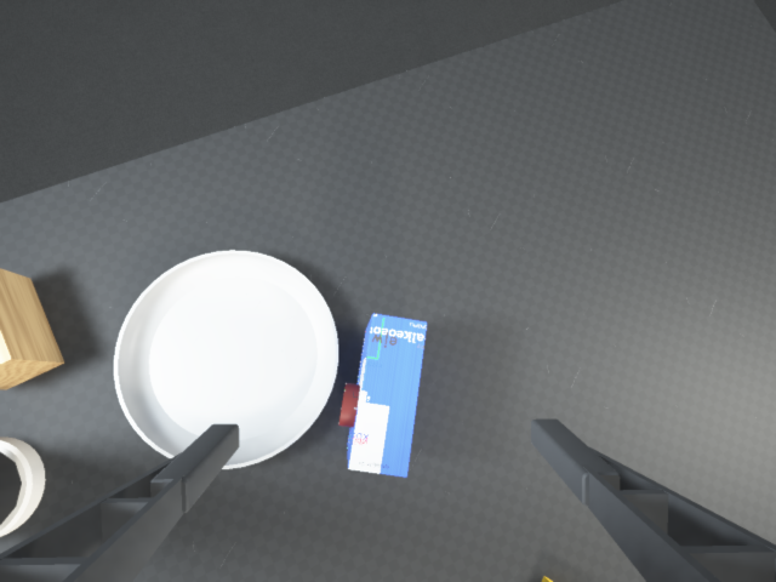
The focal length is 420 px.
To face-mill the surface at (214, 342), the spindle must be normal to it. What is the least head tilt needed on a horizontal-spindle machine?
about 90 degrees
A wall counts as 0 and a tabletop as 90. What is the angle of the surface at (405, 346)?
about 90 degrees
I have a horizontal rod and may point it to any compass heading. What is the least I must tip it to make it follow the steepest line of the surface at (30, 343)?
about 90 degrees
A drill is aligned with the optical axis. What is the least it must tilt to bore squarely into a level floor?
about 14 degrees
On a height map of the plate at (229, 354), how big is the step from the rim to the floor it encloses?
about 2.3cm
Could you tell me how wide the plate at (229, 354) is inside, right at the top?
about 20.7cm
